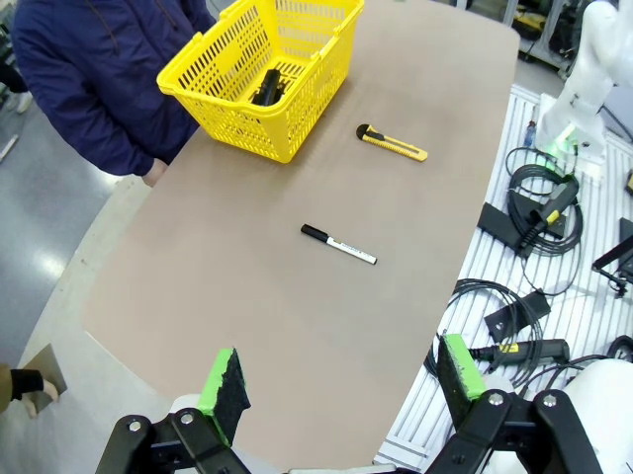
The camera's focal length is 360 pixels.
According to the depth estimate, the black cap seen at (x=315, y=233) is five hundred ninety-eight millimetres from the camera.
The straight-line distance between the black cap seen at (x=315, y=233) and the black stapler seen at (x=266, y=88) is three hundred twenty-nine millimetres.
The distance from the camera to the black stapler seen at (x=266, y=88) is six hundred eighty-five millimetres.
